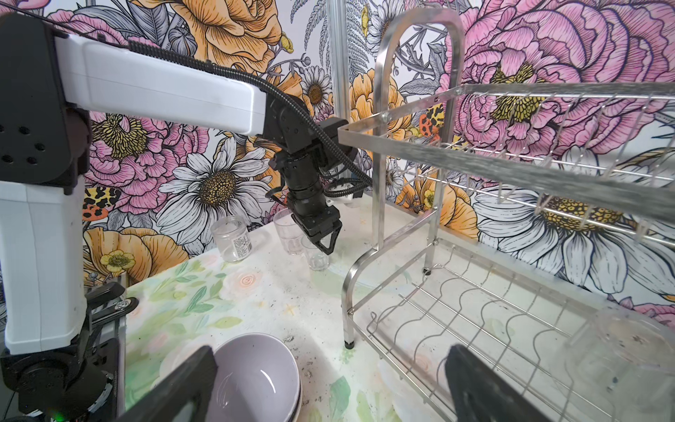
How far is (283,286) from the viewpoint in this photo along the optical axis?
1.699 feet

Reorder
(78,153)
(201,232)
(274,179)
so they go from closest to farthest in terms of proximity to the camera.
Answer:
(78,153) → (201,232) → (274,179)

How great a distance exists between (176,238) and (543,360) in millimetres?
814

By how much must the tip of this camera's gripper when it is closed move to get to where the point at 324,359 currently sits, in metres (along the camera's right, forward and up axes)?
(-0.009, 0.291, -0.156)

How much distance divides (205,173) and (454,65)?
0.60 metres

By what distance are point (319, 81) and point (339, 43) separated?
0.11 meters

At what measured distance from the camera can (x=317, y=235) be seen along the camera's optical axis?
1.354 feet

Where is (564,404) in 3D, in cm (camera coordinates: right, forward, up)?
(30.0, 30.1, -21.5)

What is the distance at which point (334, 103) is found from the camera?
792 mm

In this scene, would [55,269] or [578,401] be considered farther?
[578,401]

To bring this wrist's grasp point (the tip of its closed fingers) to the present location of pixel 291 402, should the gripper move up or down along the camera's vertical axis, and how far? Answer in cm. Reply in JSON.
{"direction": "down", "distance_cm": 14.2}

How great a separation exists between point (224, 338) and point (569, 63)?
71.9 cm

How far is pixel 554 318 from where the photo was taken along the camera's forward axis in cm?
40.2

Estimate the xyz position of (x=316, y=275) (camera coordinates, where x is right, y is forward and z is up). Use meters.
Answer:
(-0.033, 0.535, -0.110)

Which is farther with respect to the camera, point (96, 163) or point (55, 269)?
point (96, 163)

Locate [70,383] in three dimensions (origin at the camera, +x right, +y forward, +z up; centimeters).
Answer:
(-32.3, 29.1, -18.4)

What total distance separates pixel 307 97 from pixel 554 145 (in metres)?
0.61

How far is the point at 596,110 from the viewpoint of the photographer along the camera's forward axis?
1.211 ft

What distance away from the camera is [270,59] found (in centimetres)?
62.8

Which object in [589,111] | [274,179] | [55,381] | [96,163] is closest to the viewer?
[55,381]

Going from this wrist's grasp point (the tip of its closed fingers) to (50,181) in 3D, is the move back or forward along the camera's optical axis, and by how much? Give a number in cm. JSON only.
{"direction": "forward", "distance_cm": 12.2}

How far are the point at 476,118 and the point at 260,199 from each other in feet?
2.00

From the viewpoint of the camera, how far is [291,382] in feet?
0.97

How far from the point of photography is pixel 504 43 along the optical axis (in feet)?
1.40

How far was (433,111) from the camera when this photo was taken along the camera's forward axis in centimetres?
57.5

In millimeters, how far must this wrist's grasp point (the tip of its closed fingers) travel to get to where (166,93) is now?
293

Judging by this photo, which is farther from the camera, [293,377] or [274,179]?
[274,179]
